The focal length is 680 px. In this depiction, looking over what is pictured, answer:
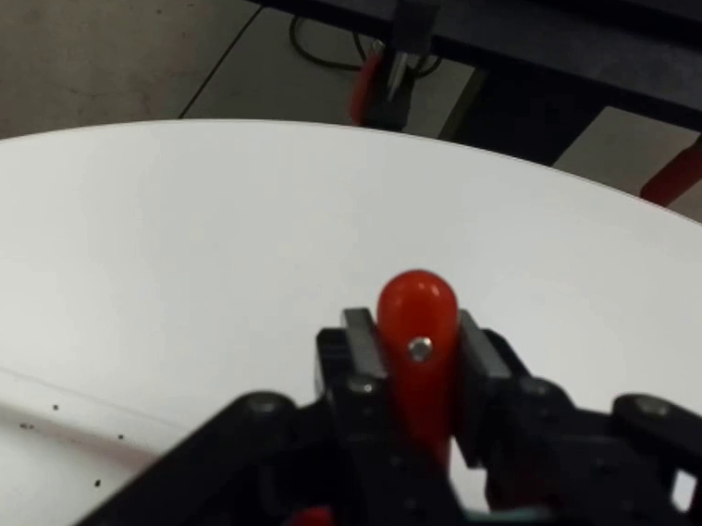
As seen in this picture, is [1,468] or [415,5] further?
[415,5]

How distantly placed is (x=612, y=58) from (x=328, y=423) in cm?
28.2

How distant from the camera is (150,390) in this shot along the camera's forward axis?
0.859 feet

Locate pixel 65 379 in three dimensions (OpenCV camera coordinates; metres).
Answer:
(-0.113, 0.046, 0.257)

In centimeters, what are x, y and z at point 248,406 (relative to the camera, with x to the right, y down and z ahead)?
(-1.8, 2.5, 11.7)

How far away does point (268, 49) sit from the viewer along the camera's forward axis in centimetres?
116.9

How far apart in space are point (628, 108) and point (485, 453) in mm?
258

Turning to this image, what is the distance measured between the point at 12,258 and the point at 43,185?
1.36 inches

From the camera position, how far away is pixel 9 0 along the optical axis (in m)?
1.129

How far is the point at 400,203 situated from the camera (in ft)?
0.998

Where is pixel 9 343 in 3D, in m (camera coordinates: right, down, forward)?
(-0.136, 0.032, 0.257)

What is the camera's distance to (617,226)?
318 mm

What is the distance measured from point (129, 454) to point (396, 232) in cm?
14.4

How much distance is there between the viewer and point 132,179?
28.7 centimetres

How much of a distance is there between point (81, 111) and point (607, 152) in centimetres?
91.0

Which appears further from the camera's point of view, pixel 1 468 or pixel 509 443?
pixel 1 468

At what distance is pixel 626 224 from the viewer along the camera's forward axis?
319 mm

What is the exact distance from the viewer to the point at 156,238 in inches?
11.05

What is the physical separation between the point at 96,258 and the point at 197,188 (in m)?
0.053

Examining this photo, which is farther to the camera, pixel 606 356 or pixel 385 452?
pixel 606 356

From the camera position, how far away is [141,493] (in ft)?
0.308

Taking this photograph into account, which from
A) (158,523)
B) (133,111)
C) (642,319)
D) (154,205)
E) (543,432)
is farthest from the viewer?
(133,111)

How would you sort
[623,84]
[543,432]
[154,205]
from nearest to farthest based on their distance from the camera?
[543,432], [154,205], [623,84]
